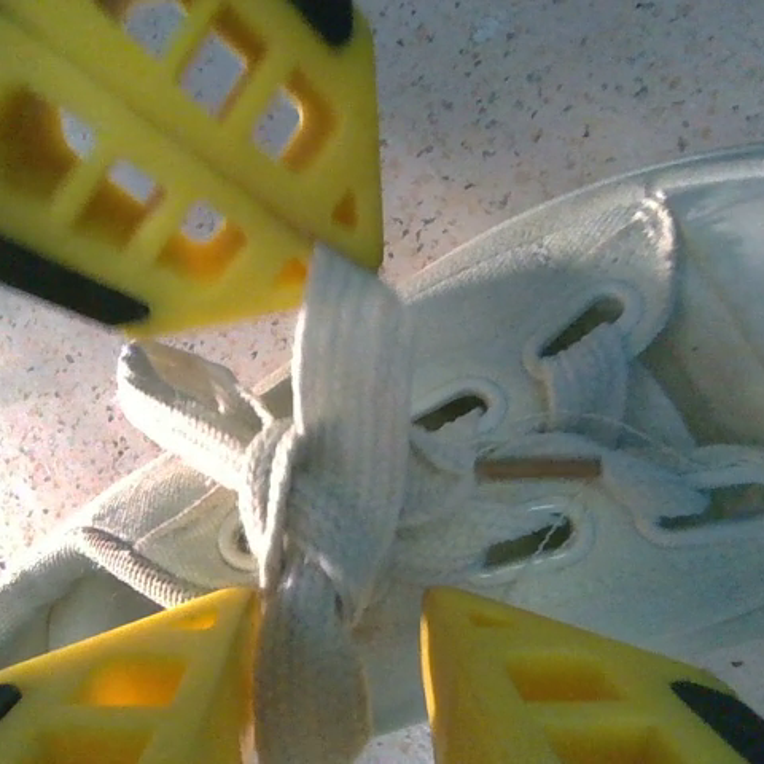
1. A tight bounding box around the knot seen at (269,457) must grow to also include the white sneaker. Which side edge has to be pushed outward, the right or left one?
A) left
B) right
B)
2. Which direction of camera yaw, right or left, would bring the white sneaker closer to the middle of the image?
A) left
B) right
B)
